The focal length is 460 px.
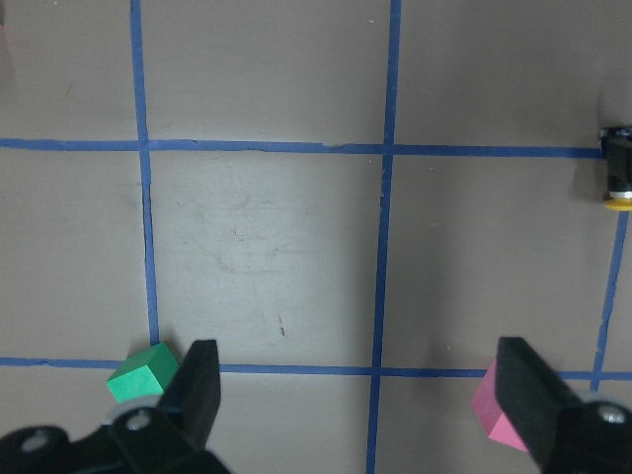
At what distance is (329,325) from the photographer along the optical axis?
1.611 ft

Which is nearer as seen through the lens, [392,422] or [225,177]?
[225,177]

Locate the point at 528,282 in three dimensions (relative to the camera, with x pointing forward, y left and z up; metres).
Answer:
(0.477, -0.211, -0.049)

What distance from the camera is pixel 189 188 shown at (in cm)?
46.0

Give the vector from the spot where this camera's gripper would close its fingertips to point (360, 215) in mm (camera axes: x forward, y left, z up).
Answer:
(305, -26, 59)

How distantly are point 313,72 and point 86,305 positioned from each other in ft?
1.105

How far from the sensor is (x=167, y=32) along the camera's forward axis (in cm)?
42.8

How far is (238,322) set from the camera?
491 mm

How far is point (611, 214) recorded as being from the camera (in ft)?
1.510

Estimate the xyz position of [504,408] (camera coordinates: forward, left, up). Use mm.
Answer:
(138, -54, -52)

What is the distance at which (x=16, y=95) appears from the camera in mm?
442

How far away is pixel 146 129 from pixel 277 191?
139mm

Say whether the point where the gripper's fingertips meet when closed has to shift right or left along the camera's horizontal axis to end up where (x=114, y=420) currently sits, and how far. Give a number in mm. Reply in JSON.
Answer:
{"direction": "left", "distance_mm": 57}

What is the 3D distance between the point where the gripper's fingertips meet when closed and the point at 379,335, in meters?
0.343

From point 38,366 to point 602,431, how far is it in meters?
0.565

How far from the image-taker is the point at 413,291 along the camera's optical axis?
481 millimetres

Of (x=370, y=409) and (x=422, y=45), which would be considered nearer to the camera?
(x=422, y=45)

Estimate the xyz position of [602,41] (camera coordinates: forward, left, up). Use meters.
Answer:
(0.425, -0.258, 0.179)

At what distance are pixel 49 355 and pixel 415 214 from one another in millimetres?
421

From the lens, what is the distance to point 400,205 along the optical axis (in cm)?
46.2

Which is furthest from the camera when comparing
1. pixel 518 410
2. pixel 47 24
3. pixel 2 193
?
pixel 2 193

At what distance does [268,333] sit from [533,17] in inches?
15.80

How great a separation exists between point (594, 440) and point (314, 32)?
411mm

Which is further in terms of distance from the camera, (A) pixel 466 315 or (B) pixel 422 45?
(A) pixel 466 315

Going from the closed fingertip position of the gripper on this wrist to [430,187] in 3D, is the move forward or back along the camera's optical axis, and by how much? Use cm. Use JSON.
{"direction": "forward", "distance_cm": 29.8}

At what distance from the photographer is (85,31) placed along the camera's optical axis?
0.428 m

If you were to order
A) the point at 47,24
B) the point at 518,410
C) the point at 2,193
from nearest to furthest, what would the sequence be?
the point at 518,410 → the point at 47,24 → the point at 2,193
